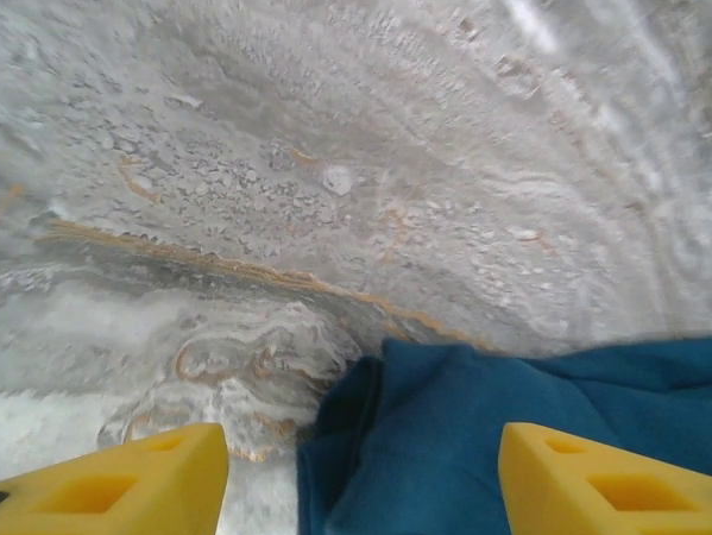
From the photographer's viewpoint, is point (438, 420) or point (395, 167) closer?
point (438, 420)

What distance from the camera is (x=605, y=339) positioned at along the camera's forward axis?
0.675 feet

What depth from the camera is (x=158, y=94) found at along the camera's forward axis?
0.140 metres

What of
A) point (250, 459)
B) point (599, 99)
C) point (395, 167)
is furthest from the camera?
point (599, 99)

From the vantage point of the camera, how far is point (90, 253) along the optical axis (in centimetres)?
13.1

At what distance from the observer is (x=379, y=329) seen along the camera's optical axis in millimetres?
164

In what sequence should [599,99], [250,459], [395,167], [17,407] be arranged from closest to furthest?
[17,407]
[250,459]
[395,167]
[599,99]

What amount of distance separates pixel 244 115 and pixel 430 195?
7.2 cm

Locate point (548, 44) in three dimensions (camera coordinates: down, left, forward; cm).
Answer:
(-9.6, -8.3, 20.0)

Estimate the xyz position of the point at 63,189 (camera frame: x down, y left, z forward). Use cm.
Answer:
(-2.2, 8.1, 12.9)

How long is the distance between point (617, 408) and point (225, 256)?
0.161 metres

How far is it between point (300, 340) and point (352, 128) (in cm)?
7.5

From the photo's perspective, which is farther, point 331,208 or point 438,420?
point 331,208

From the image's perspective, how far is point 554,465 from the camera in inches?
2.80

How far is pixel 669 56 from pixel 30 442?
30.7 cm

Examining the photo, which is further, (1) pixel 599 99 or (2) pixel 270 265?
(1) pixel 599 99

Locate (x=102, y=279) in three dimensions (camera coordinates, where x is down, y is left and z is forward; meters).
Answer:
(0.004, 0.072, 0.132)

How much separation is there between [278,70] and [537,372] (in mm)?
136

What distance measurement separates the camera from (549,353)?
0.193m

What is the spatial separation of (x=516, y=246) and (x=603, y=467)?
0.127m

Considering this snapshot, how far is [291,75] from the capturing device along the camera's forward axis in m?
0.156

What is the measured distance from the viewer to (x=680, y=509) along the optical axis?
0.202 ft

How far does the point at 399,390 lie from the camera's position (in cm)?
14.5
